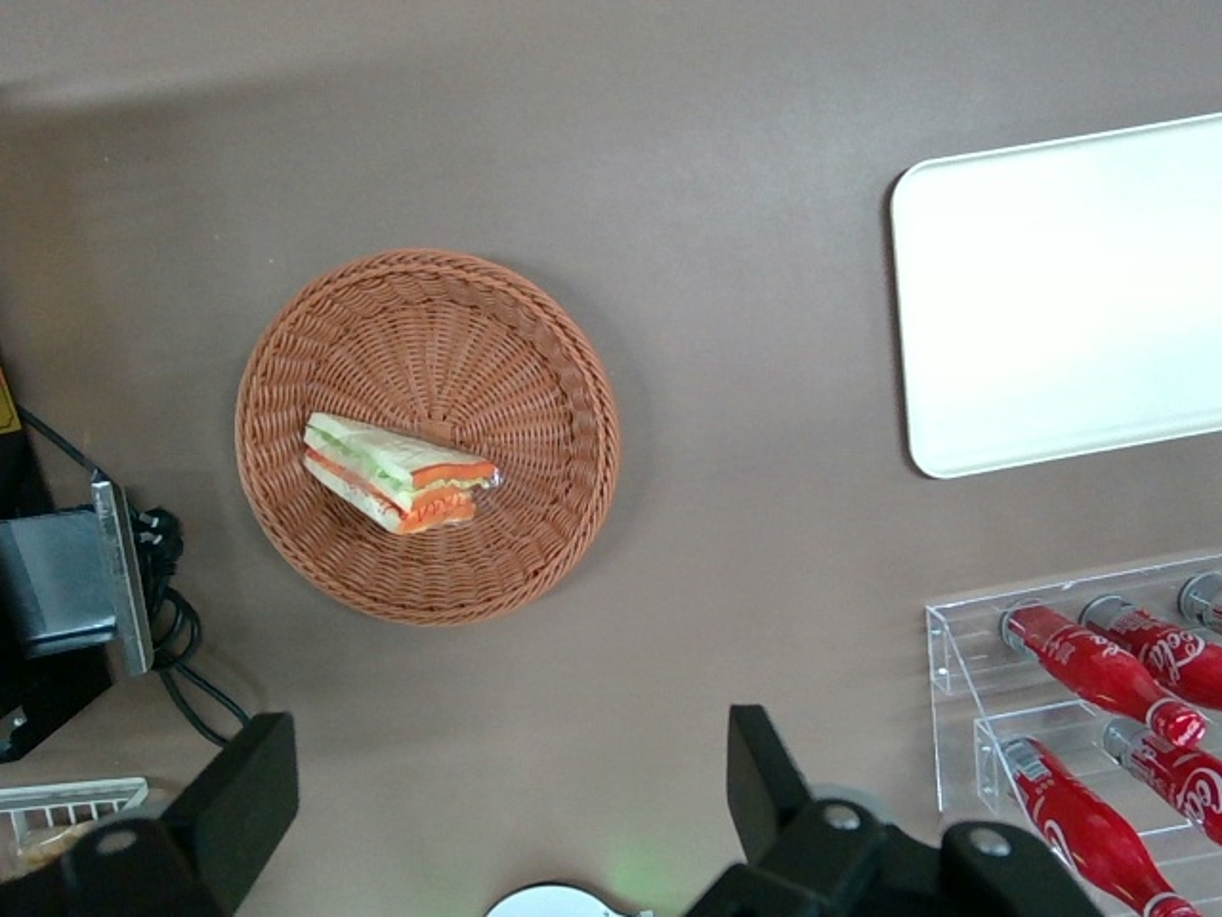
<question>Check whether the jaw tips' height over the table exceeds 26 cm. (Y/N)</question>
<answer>Y</answer>
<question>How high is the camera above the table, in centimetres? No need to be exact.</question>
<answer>approximately 62 cm</answer>
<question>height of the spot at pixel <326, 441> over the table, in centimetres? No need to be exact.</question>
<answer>approximately 4 cm</answer>
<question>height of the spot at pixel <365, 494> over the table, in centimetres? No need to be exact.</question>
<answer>approximately 8 cm</answer>
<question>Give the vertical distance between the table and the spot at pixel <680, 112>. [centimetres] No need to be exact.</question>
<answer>approximately 0 cm</answer>
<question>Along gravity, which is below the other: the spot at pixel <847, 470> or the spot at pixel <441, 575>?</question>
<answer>the spot at pixel <847, 470></answer>
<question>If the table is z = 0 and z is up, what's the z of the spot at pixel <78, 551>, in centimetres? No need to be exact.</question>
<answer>approximately 6 cm</answer>
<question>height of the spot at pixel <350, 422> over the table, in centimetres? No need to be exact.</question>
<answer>approximately 2 cm</answer>
